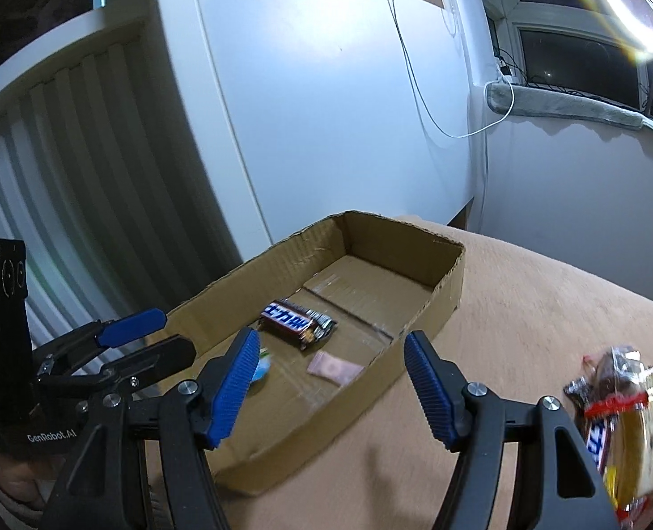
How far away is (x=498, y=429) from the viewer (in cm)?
5.4

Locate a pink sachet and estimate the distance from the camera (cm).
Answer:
[332, 368], 21.6 cm

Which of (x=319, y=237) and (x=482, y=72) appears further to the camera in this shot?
(x=482, y=72)

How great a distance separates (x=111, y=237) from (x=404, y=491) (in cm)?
40.4

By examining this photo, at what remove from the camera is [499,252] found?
28.6 cm

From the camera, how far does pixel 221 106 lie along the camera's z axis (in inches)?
8.02

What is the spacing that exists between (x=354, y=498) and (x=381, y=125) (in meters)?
0.42

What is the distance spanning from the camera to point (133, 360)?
104mm

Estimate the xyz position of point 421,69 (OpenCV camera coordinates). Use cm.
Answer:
(16.6, -34.5, 37.6)

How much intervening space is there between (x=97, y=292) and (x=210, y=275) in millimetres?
180

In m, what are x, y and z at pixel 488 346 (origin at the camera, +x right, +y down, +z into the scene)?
(0.138, 0.070, 0.198)

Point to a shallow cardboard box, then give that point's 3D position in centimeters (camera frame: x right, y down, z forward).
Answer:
(444, 294), at (8.7, 2.2, 19.0)

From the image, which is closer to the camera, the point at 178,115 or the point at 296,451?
the point at 296,451

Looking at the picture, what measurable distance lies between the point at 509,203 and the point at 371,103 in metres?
0.52

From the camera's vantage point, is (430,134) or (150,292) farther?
(430,134)

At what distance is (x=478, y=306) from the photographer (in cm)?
23.6

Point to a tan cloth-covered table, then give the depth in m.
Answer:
(528,320), 0.203 m

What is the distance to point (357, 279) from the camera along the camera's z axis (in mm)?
303

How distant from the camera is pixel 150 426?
6.0 centimetres

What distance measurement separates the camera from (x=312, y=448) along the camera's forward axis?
0.15 meters
